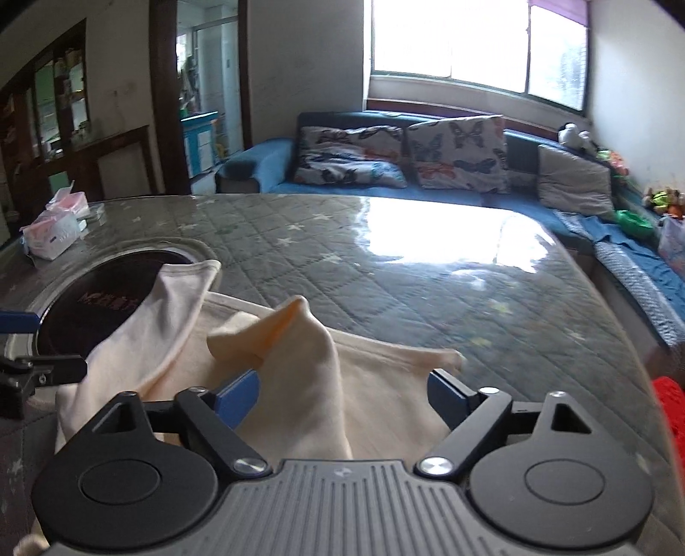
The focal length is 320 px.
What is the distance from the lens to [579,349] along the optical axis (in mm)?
252

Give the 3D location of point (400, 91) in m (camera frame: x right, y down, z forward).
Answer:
(0.483, -1.676, 2.193)

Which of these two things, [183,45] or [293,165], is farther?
[183,45]

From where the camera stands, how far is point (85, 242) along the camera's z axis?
0.454 meters

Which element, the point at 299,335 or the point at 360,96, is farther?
the point at 360,96

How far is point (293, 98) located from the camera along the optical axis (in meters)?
1.822

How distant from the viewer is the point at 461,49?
1963 millimetres

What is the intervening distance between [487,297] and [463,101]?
2.577 meters

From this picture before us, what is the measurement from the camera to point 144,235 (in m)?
0.453

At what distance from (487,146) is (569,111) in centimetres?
147.3

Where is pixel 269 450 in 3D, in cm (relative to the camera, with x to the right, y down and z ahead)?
(-4.3, 9.2, 17.3)

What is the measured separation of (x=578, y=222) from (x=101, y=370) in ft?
6.604

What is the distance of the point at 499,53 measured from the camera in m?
1.900

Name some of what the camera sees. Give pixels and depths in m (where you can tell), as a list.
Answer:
- red stool [670, 411]
- garment [296, 342]: 0.211 m

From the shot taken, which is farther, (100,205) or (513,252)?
(100,205)

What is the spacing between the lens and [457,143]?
1.640 metres

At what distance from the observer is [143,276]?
35.9 cm

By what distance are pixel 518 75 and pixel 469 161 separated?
1.432 metres
